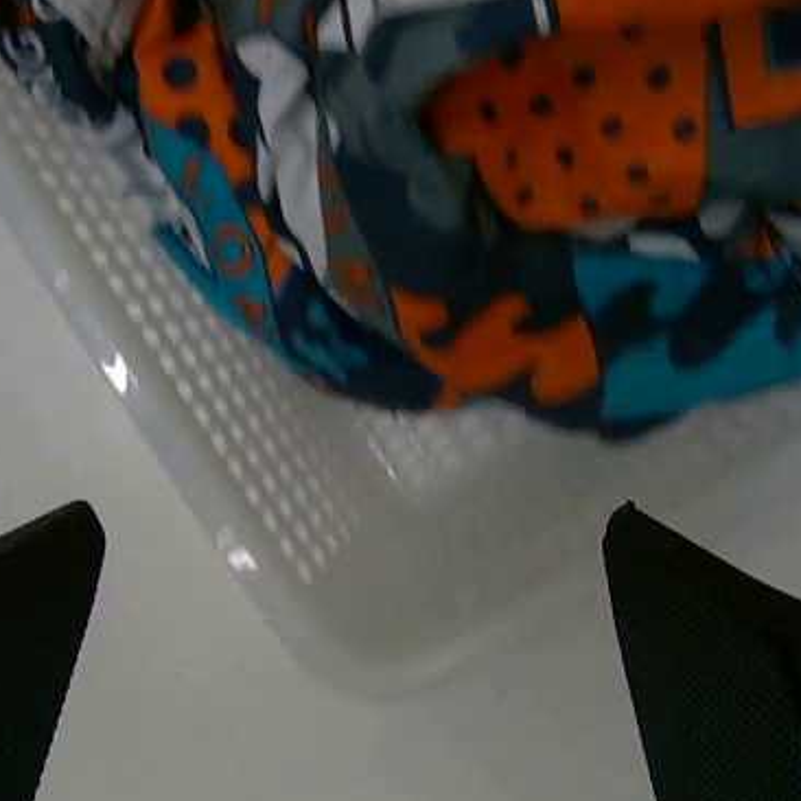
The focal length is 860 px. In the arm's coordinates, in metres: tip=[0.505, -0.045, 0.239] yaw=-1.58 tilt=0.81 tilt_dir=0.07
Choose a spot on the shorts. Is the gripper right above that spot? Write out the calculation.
Shorts: pixel (561, 147)
Going straight down, the gripper lands at: (415, 418)
Offset right in the image ≈ 0.044 m
Offset up in the image ≈ 0.082 m
Image right, in the arm's axes = (cos(yaw), sin(yaw)) = (cos(-1.58), sin(-1.58)) = (-0.009, -1.000)
Image up, in the arm's axes = (-sin(yaw), cos(yaw)) = (1.000, -0.009)
Move = offset right · image right + offset up · image up = 0.044 · (-0.009, -1.000) + 0.082 · (1.000, -0.009) = (0.082, -0.045) m
Goal = tip + move = (0.505, -0.045) + (0.082, -0.045) = (0.587, -0.090) m
Distance to move = √(0.082² + (-0.045)²) = 0.094 m
Lined up (within 0.02 m)? 0.094 ≥ 0.02, so no
